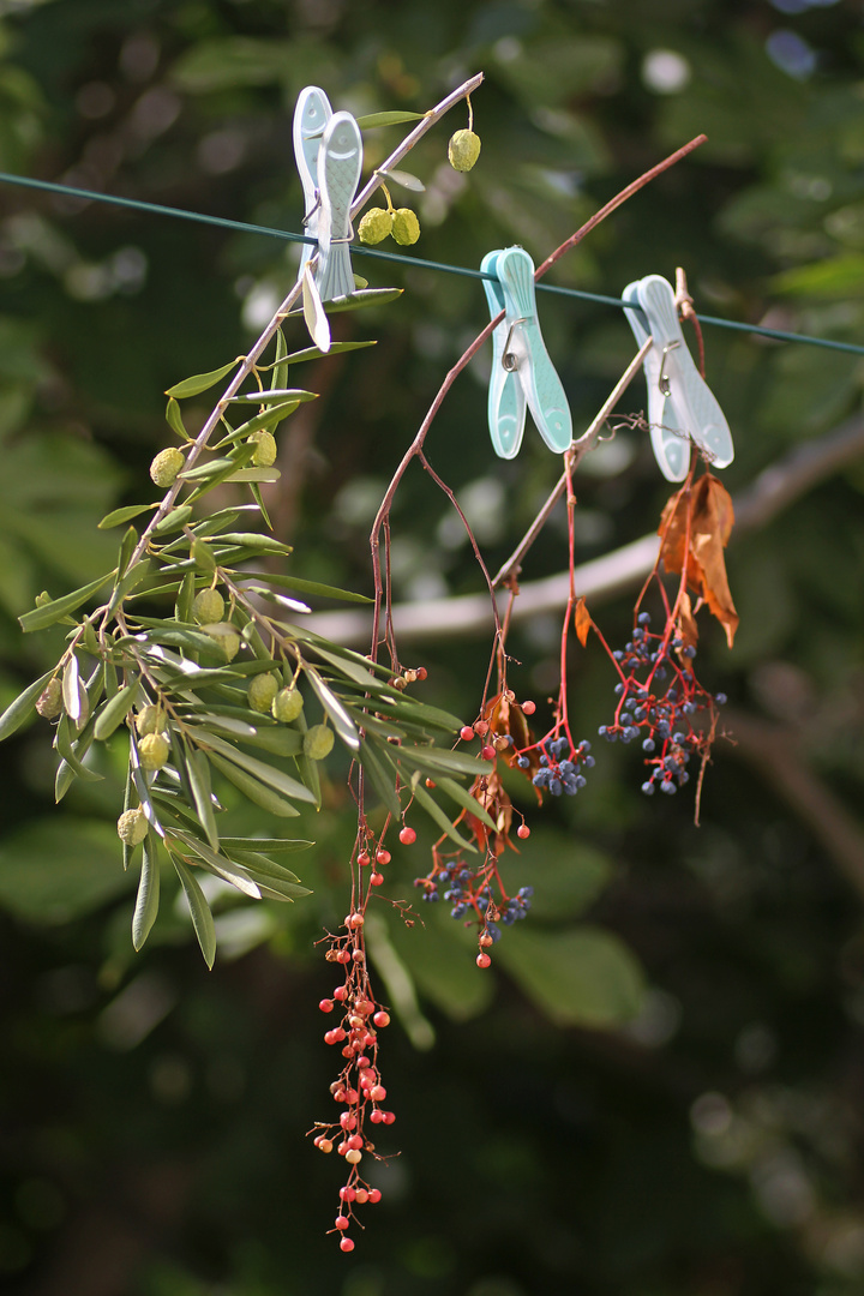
- distance camera the plastic clothespin at (522, 359)
A rough figure will do.
- 64cm
- With the gripper opened to 3.2cm, will the blue berry cluster at (659, 706) fit between the fingers?
- no
- How long is it, the blue berry cluster at (659, 706)? A rough figure will do.
- 6cm
- Please check if the curled dry leaf at (703, 545)'s width goes beyond 6.2cm.
- no
- Which is bigger, really: the curled dry leaf at (703, 545) or the hanging branch at (462, 365)?
- the hanging branch
- how long is the plastic clothespin at (522, 359) actually, not in the image
A rough figure will do.
- 7cm
